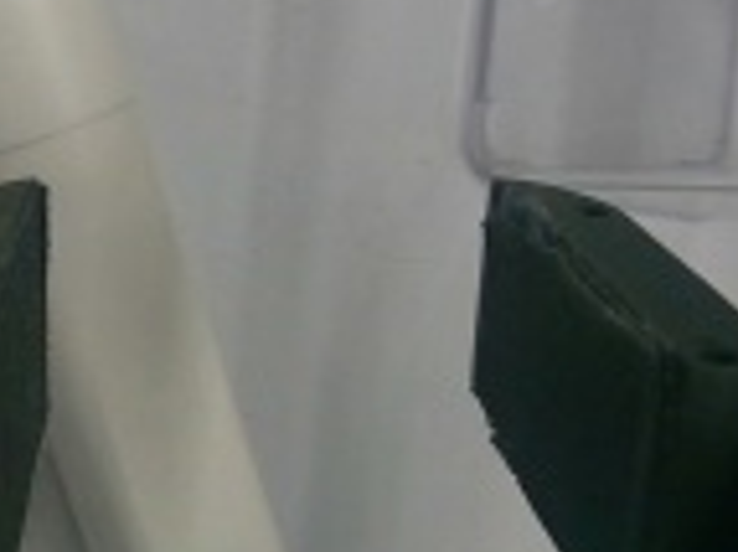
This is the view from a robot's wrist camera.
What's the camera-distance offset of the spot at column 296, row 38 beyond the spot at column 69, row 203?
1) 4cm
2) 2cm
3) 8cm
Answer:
1) 4cm
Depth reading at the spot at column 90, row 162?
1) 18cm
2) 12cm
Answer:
2) 12cm
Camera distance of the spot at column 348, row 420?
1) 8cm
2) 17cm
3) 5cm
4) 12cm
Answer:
2) 17cm
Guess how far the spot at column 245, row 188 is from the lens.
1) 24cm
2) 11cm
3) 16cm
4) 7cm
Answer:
3) 16cm
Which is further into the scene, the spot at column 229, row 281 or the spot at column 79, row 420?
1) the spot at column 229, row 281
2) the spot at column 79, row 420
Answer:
1) the spot at column 229, row 281
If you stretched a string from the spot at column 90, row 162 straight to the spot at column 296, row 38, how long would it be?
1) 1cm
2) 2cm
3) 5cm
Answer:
3) 5cm
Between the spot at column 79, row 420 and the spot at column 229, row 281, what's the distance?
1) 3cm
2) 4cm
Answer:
2) 4cm
